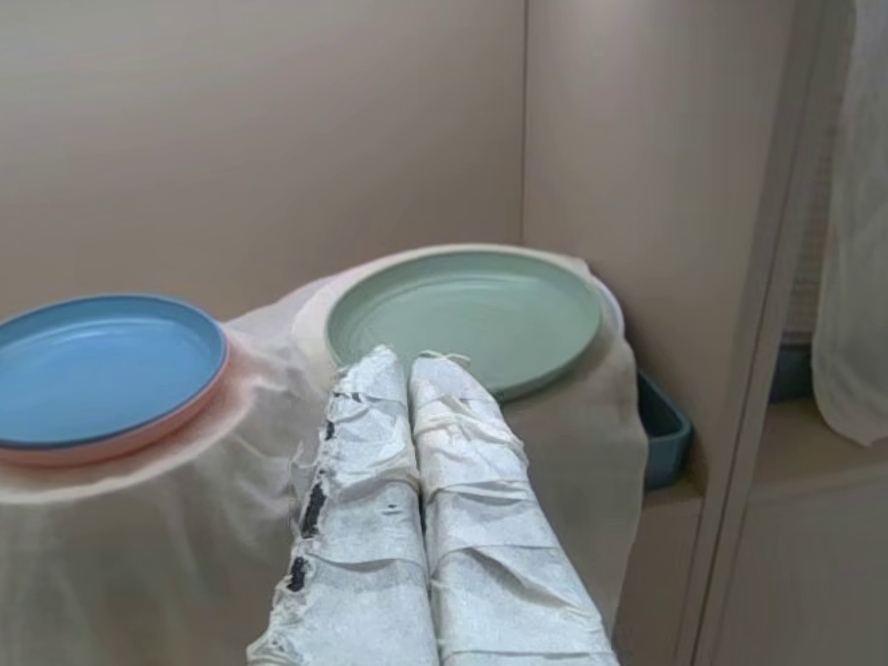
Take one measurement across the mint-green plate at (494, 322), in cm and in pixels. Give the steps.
Physical size ≈ 19.5 cm
Edge pixels: (348, 290), (589, 344)
Size in the image = √((589 − 348)² + (344 − 290)²) = 247 px
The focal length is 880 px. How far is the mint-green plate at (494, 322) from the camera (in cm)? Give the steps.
Depth = focal length × physical size / size in the image = 880 × 19.5 / 247 = 69.5 cm
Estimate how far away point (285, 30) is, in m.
0.731
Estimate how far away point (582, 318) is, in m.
0.641
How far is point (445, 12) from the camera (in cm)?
74.4
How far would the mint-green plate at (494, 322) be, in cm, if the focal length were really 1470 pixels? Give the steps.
Depth = focal length × physical size / size in the image = 1470 × 19.5 / 247 = 116.1 cm
